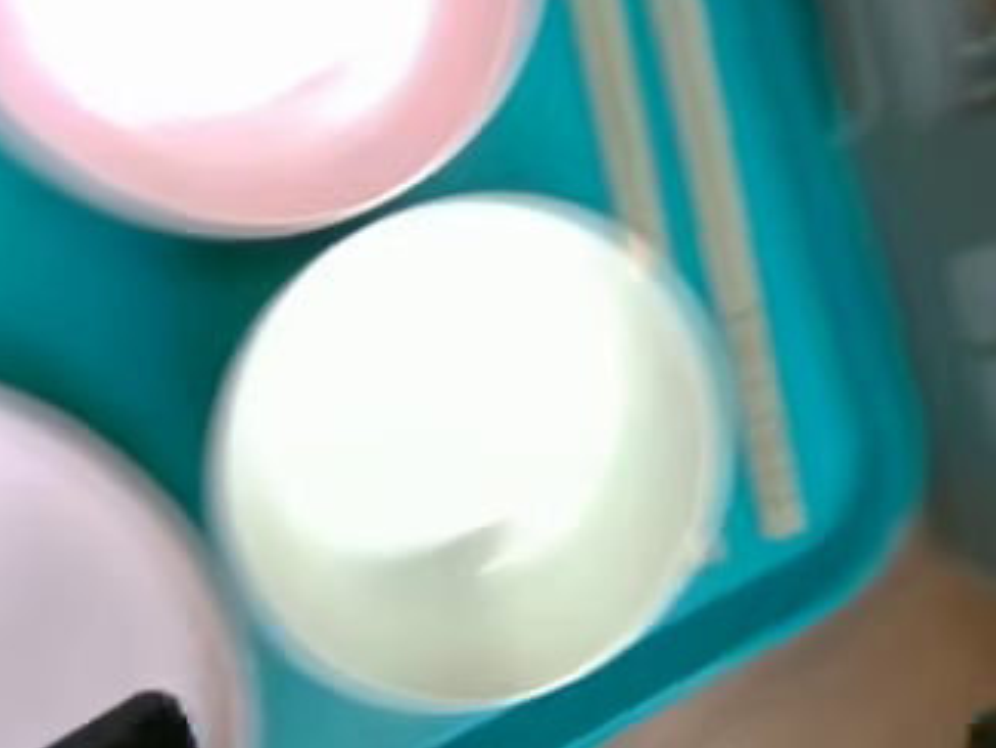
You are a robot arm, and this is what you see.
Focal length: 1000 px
right or left: where does the white bowl seen at [473, 436] have to go to get to the teal tray seen at [4, 283]?
=> Left
Based on the image, is the white bowl seen at [473, 436] less than 7 cm across?
=> No
To land on the white bowl seen at [473, 436], should the teal tray seen at [4, 283] move up or down on screen?
=> Down
